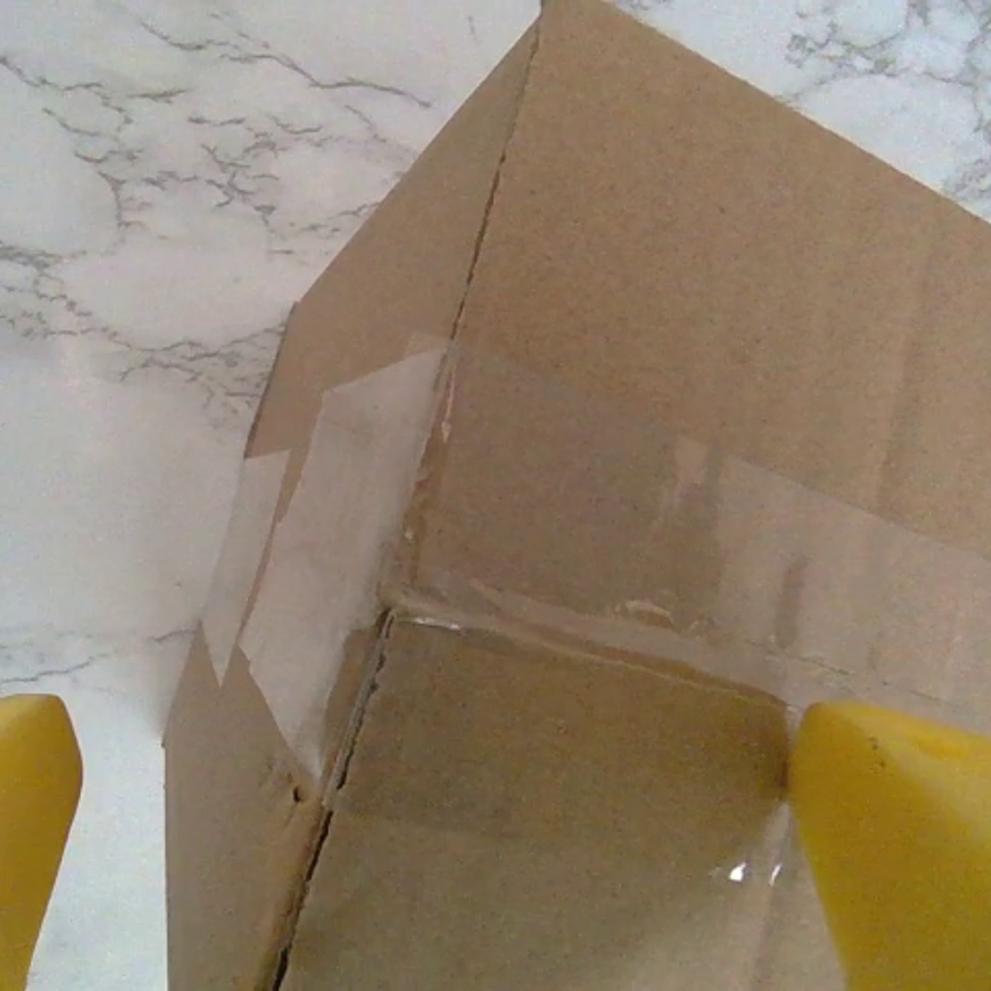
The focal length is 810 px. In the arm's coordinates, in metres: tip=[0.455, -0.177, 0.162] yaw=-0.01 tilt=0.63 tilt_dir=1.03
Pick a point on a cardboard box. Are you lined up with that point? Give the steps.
Cardboard box: at (672, 428)
Going straight down, the gripper lands at: (432, 743)
Offset right in the picture ≈ 0.020 m
Offset up in the picture ≈ 0.036 m
Picture right, in the arm's axes = (cos(yaw), sin(yaw)) = (cos(-0.01), sin(-0.01)) = (1.000, -0.010)
Picture up, in the arm's axes = (-sin(yaw), cos(yaw)) = (0.010, 1.000)
Move = offset right · picture right + offset up · picture up = 0.020 · (1.000, -0.010) + 0.036 · (0.010, 1.000) = (0.020, 0.036) m
Target = tip + move = (0.455, -0.177) + (0.020, 0.036) = (0.475, -0.141) m
Distance to move = √(0.020² + 0.036²) = 0.041 m
Lined up (within 0.02 m)? 0.041 ≥ 0.02, so no
